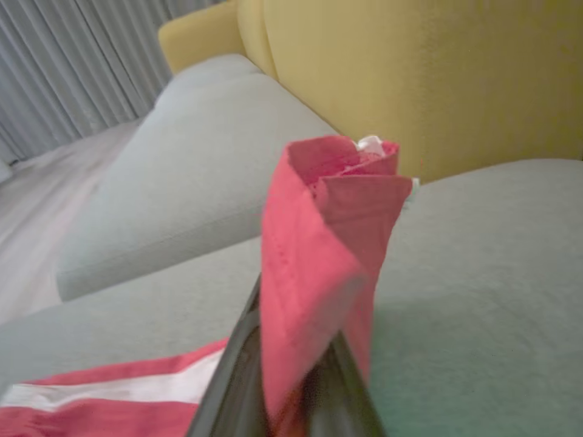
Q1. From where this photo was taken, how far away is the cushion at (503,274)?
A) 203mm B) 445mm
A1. A

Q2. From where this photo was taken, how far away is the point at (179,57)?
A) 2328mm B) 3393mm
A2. A

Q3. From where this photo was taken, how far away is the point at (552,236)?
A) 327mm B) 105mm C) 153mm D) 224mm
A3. D

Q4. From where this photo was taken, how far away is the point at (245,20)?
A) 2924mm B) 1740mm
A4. B

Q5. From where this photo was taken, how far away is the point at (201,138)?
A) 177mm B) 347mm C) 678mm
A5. C

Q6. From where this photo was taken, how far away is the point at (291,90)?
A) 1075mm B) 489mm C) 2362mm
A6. A

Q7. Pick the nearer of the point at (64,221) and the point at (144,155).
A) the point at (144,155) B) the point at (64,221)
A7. A

